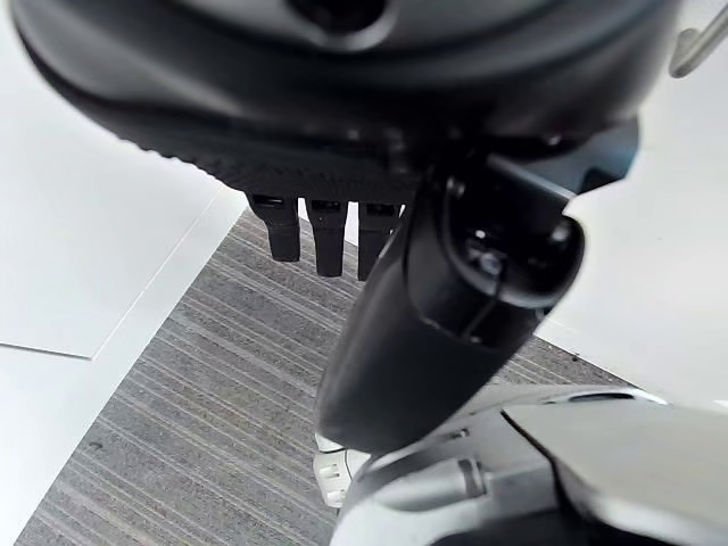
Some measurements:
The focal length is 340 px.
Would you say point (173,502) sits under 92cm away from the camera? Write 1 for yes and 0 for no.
1

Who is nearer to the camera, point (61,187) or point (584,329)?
Point (61,187)

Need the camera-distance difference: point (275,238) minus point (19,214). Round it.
-23cm

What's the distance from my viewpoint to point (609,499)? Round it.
5cm

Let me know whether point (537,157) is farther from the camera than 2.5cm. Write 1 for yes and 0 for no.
1

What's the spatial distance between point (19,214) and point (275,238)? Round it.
42cm

